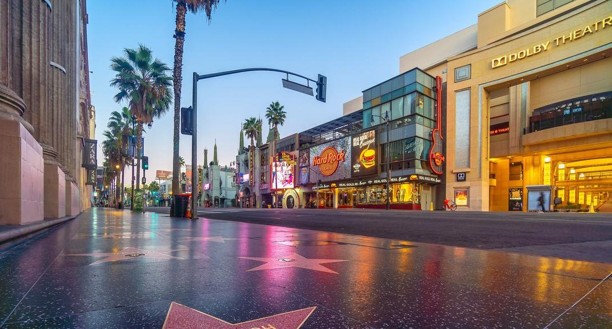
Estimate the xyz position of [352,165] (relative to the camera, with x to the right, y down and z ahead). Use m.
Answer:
(6.38, 0.12, 44.00)

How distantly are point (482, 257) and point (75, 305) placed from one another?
4.42m

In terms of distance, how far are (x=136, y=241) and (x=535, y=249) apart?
263 inches

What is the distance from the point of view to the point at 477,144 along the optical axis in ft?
114

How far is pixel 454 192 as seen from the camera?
35.8 meters

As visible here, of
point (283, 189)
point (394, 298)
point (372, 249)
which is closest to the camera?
point (394, 298)

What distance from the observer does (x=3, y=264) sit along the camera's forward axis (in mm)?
3475

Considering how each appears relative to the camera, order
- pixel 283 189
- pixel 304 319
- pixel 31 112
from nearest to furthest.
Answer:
pixel 304 319 → pixel 31 112 → pixel 283 189

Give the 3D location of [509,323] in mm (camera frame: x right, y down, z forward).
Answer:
(1174, 919, 1863)

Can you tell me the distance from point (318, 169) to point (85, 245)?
4607 centimetres

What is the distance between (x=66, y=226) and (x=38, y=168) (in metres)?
2.86

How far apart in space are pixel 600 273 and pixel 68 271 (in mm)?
5328

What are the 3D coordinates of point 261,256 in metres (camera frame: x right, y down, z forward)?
(-0.58, 1.20, 4.22)

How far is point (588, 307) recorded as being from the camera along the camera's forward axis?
85.0 inches

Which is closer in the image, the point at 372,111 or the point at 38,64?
the point at 38,64

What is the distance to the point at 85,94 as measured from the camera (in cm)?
4125

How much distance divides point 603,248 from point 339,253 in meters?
4.45

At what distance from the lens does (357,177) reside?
4322cm

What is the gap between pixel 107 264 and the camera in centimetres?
356

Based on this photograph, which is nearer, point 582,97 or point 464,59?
point 582,97

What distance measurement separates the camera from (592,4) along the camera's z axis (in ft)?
93.5

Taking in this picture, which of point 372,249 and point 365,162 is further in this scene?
point 365,162

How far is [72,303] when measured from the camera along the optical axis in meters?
2.15
